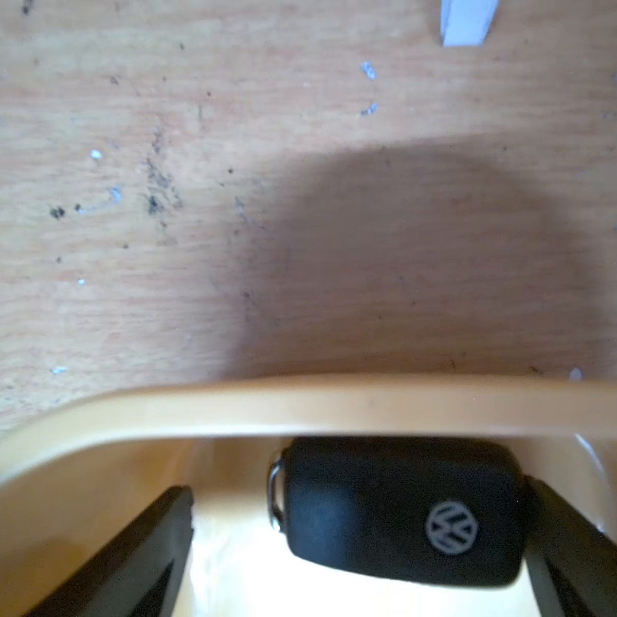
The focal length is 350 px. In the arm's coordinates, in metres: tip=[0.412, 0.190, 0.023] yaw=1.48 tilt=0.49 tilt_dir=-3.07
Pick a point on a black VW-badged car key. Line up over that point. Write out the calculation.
Black VW-badged car key: at (403, 513)
Going straight down, the gripper lands at: (349, 502)
Offset right in the image ≈ 0.014 m
Offset up in the image ≈ 0.003 m
Image right, in the arm's axes = (cos(yaw), sin(yaw)) = (cos(1.48), sin(1.48)) = (0.091, 0.996)
Image up, in the arm's axes = (-sin(yaw), cos(yaw)) = (-0.996, 0.091)
Move = offset right × image right + offset up × image up = 0.014 × (0.091, 0.996) + 0.003 × (-0.996, 0.091) = (-0.002, 0.014) m
New position = tip + move = (0.412, 0.190) + (-0.002, 0.014) = (0.410, 0.204) m
Distance to move = √((-0.002)² + 0.014²) = 0.014 m
Already lined up (within 0.02 m)? 0.014 < 0.02, so yes
